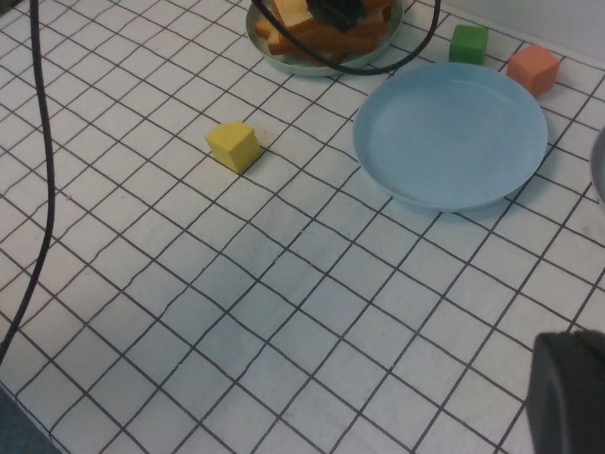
So how far away from us is the point at (321, 203) in this picture (cm)?
Answer:
55.9
how far behind the point at (551, 294), depth-wise, is the point at (250, 178) (cm)?
Answer:
12.6
distance from the point at (244, 221) to the point at (270, 103) (cm)?
Answer:
16.0
What's the range from the camera to the point at (408, 152) (cm)?
Answer:
57.1
Okay, the point at (270, 103) versus the point at (63, 343): which one's closer to the camera?
Answer:
point at (63, 343)
How far is the point at (244, 221) from me, looking through this camera (cm)?
Answer:
56.2
Tell me the distance between the point at (63, 343) and the point at (250, 178). Report lengths in cm.
Answer:
23.0
